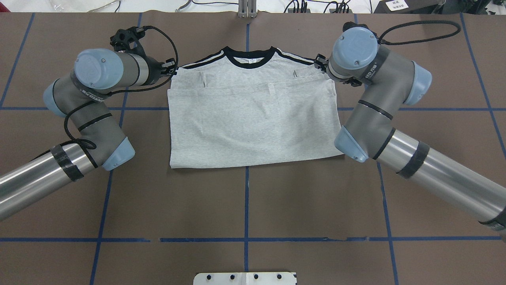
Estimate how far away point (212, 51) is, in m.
0.979
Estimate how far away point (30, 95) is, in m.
0.898
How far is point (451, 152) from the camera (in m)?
0.855
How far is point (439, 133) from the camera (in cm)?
87.7
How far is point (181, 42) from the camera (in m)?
0.988
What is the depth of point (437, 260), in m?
0.747
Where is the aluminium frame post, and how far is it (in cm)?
(246, 8), 99.2 cm
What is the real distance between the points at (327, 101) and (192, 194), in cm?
50.7
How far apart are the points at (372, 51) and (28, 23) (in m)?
1.197
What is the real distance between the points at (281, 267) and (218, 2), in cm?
107.5
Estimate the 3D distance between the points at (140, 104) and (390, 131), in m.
0.735
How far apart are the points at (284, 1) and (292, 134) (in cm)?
67.6
